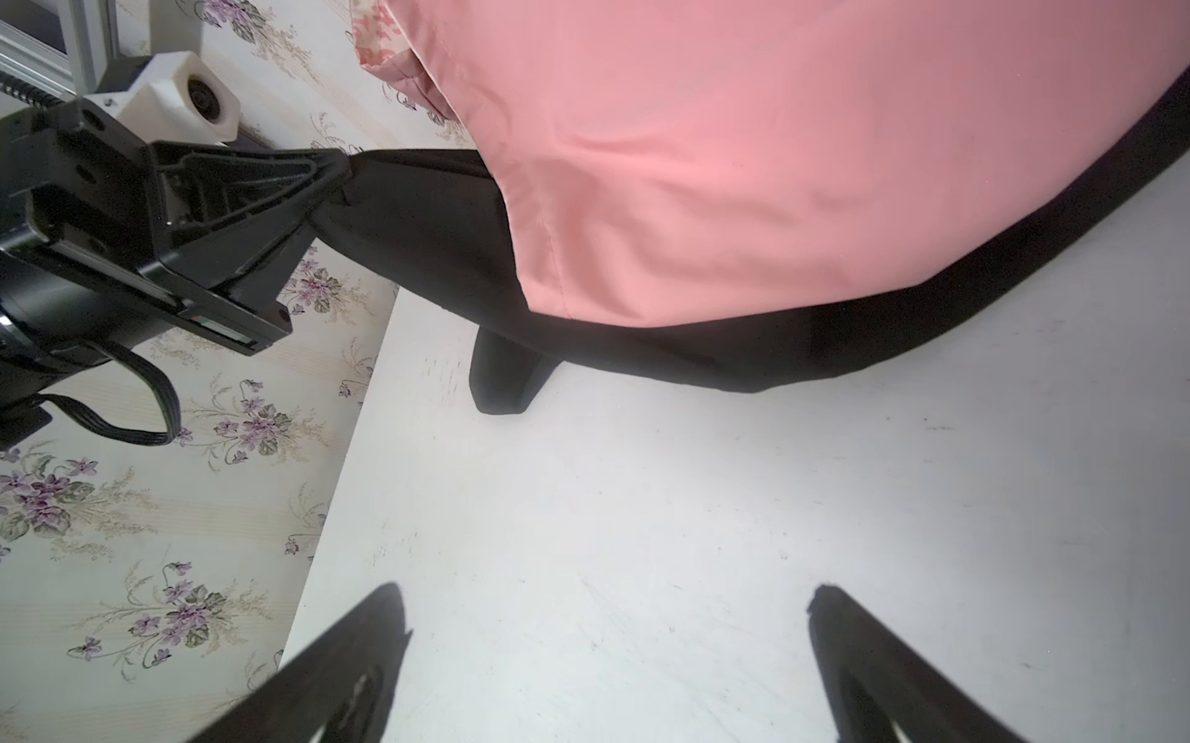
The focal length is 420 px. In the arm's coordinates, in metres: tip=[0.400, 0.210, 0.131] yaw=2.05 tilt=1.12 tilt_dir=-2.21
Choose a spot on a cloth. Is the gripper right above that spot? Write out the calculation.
Cloth: pixel (419, 218)
Going straight down, the gripper lands at: (796, 601)
Offset right in the picture ≈ -0.086 m
Offset up in the picture ≈ 0.149 m
Picture right, in the arm's axes = (cos(yaw), sin(yaw)) = (cos(2.05), sin(2.05)) = (-0.461, 0.887)
Picture up, in the arm's axes = (-sin(yaw), cos(yaw)) = (-0.887, -0.461)
Move = offset right * picture right + offset up * picture up = -0.086 * (-0.461, 0.887) + 0.149 * (-0.887, -0.461) = (-0.093, -0.145) m
Goal = tip + move = (0.400, 0.210) + (-0.093, -0.145) = (0.307, 0.065) m
Length of the move = sqrt((-0.093)^2 + (-0.145)^2) = 0.172 m
Lined up (within 0.02 m)? 0.172 >= 0.02, so no
